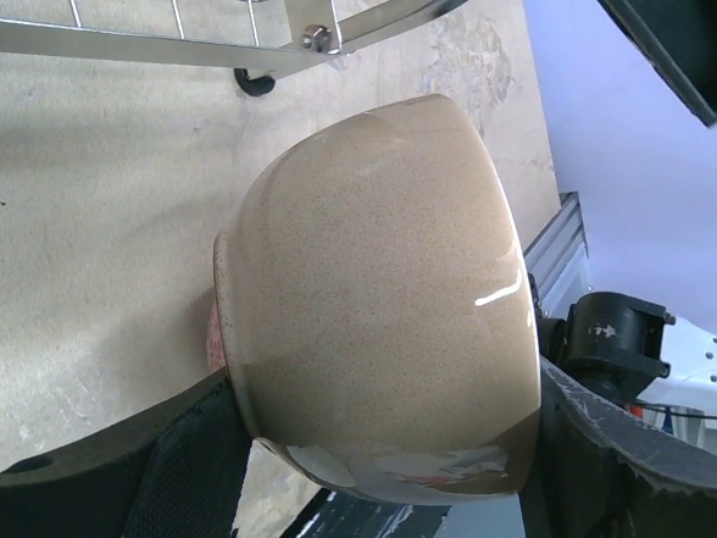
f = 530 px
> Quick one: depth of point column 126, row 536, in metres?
Approximately 0.079m.
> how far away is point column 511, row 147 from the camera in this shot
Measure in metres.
The depth is 0.549m.
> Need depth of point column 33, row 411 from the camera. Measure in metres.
I'd estimate 0.220m.
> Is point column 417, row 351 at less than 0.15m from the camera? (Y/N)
Y
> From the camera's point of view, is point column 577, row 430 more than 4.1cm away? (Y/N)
Y
